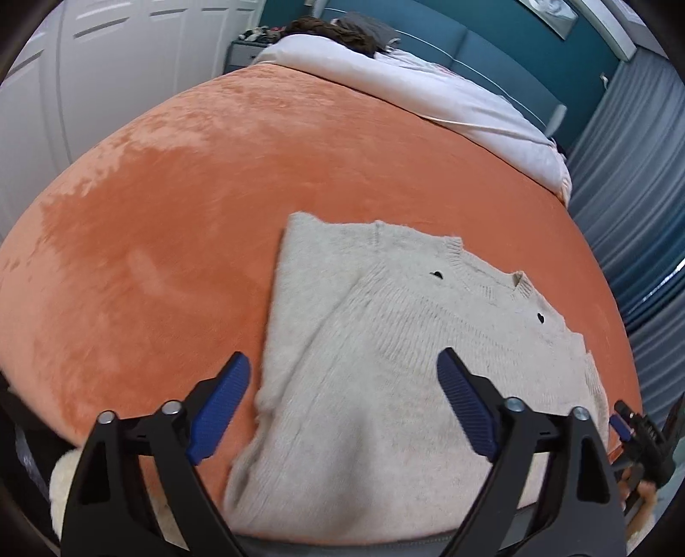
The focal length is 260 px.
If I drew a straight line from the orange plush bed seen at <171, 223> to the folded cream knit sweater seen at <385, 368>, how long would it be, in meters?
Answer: The distance is about 0.239m.
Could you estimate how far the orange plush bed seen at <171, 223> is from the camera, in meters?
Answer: About 0.216m.
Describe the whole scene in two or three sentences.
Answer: A pale knit garment lies on a bed with a plush orange cover, in front of a robotic gripper. White bedding is bunched near the headboard with some dark cloth on top. White panelled doors are on the left and a curtain hangs on the right.
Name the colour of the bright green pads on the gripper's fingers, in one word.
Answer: Blue
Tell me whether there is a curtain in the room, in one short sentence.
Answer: Yes, there is a curtain on the right side.
